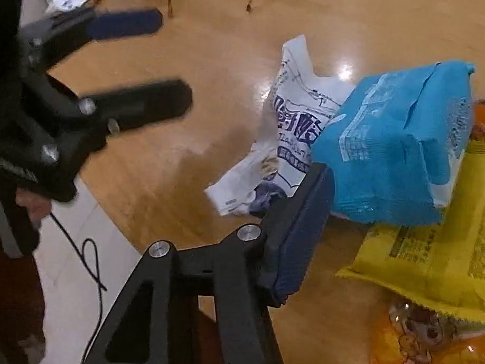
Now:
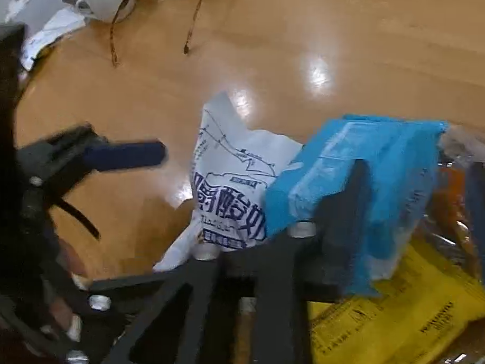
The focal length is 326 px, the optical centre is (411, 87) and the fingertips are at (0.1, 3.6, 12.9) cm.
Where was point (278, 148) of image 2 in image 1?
[343, 92]
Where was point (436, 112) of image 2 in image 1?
[483, 79]
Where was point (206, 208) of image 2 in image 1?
[286, 127]
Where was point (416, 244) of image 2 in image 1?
[465, 174]
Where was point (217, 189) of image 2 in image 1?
[296, 113]
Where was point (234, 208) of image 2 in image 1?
[310, 133]
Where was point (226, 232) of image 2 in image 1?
[298, 154]
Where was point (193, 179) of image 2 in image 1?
[273, 101]
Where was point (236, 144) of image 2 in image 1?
[309, 84]
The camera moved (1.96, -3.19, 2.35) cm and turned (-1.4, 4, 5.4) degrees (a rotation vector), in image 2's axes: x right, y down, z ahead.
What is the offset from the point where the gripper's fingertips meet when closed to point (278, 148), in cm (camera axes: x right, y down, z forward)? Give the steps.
Same point in image 1: (343, 92)
Lens distortion: too large to triangulate
Depth by eye: about 17.8 cm
Right of the camera: about -7.8 cm
Down from the camera: about 3.6 cm
From the fingertips = (right, down, depth) - fingertips = (-7.8, 3.6, 17.8) - (0.1, 3.6, 12.9) = (-7.9, 0.0, 4.9) cm
Is that point where the fingertips would close? no
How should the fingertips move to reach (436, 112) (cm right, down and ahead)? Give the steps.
Same point in image 1: (483, 79)
Lens distortion: small
Without the rotation = (483, 79) rotated by (1.4, -4, -5.4) degrees = (458, 66)
Disparity in y = 66 - 112 = -46 px
Pixels from centre = 66 - 87 = -21 px
Depth = (focal length * move down - pixels from centre * move ahead) / disparity = (326 * (-3.19) - (-21) * 2.35) / (-46) = (-1039.94 - (-49.35)) / (-46) = -990.59 / (-46) = 21.5 cm
Right of the camera = (x - centre x) * depth / focal length = (436 - 411) * 21.5 / 326 = 1.6 cm
Down from the camera = (y - centre y) * depth / focal length = (112 - 87) * 21.5 / 326 = 1.6 cm
From the fingertips = (right, down, depth) - fingertips = (1.6, 1.6, 21.5) - (0.1, 3.6, 12.9) = (1.5, -2.0, 8.6) cm
Is that point where the fingertips would close? no
